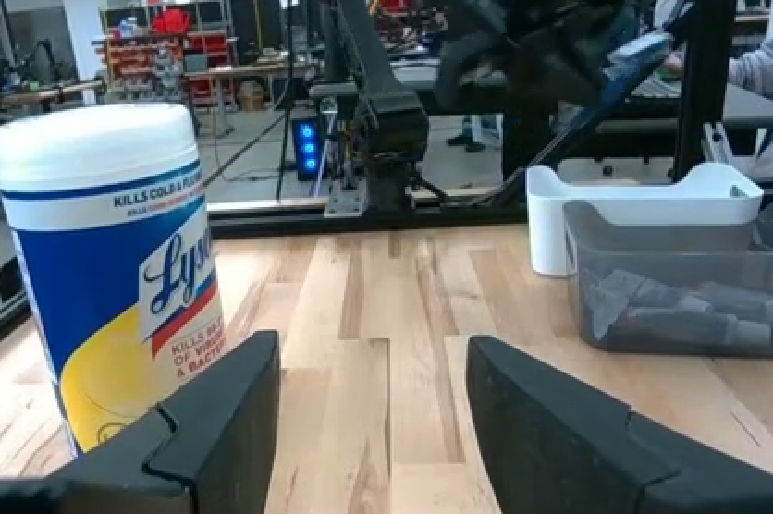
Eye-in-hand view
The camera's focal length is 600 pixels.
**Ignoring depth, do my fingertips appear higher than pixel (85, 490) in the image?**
yes

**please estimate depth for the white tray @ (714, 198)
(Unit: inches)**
~16.0 in

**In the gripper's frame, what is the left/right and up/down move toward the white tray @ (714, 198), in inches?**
10.2 in right; 1.9 in down

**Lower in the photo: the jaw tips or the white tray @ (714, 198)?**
the jaw tips

